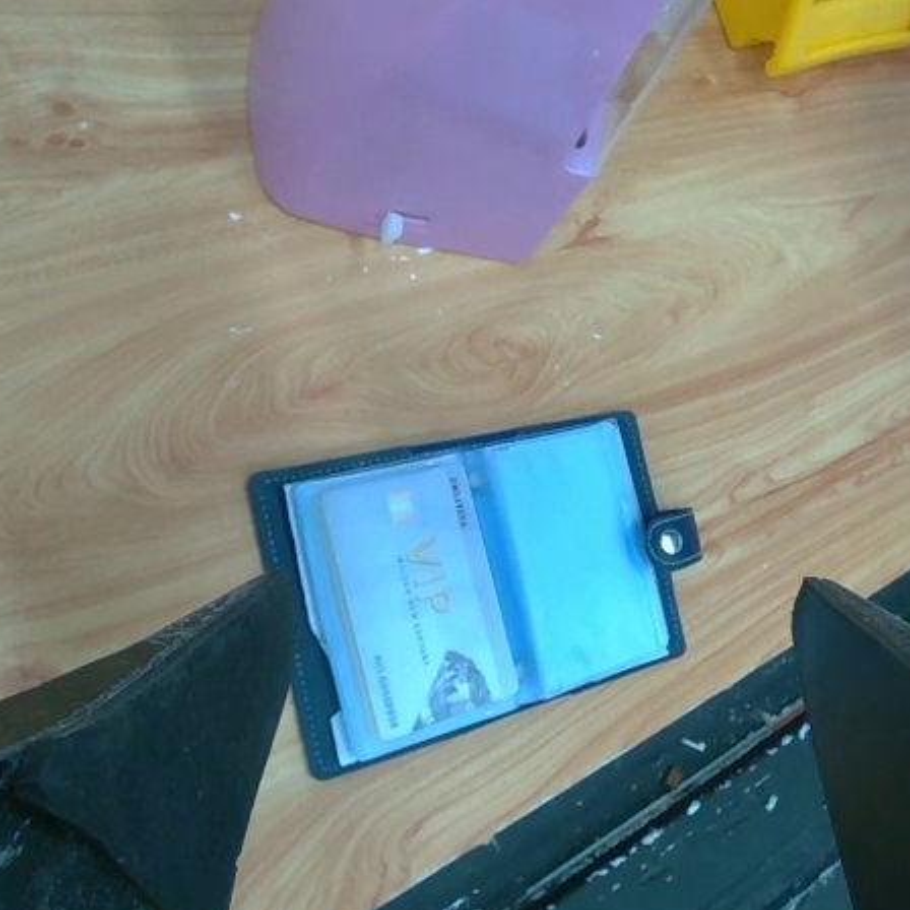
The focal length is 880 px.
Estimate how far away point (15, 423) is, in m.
0.257
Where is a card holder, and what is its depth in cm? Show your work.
Pixel: (480, 551)
Edges: (457, 442), (516, 710)
Apparent size = √((516 - 457)² + (710 - 442)²) = 274 px
Actual size ≈ 9.9 cm
Depth = focal length · actual size / apparent size = 880 · 9.9 / 274 = 31.8 cm
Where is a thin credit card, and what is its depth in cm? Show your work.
Pixel: (425, 626)
Edges: (386, 472), (448, 719)
Apparent size = √((448 - 386)² + (719 - 472)²) = 255 px
Actual size ≈ 8.8 cm
Depth = focal length · actual size / apparent size = 880 · 8.8 / 255 = 30.4 cm
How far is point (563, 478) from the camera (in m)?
0.338
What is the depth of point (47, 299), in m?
0.266
